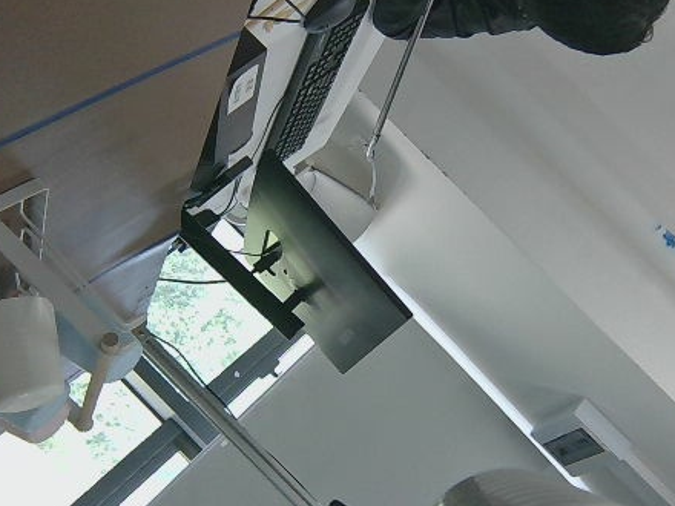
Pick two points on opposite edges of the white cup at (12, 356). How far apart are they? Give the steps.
Physical size ≈ 9.2 cm
Endpoints: (2, 301), (23, 409)
Apparent size = √((23 - 2)² + (409 - 301)²) = 110 px
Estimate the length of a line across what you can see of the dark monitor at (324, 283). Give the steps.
Physical size ≈ 31.0 cm
Endpoints: (250, 198), (377, 344)
Apparent size = √((377 - 250)² + (344 - 198)²) = 194 px
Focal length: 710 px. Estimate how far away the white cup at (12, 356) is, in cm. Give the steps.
Depth = focal length × physical size / apparent size = 710 × 9.2 / 110 = 59.4 cm
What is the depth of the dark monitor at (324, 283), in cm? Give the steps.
Depth = focal length × physical size / apparent size = 710 × 31.0 / 194 = 113.5 cm
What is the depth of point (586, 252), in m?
2.434
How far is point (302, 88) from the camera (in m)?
1.299
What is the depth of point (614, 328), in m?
2.357
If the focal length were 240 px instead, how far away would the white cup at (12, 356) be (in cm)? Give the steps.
Depth = focal length × physical size / apparent size = 240 × 9.2 / 110 = 20.1 cm
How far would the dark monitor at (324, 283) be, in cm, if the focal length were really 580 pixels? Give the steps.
Depth = focal length × physical size / apparent size = 580 × 31.0 / 194 = 92.7 cm
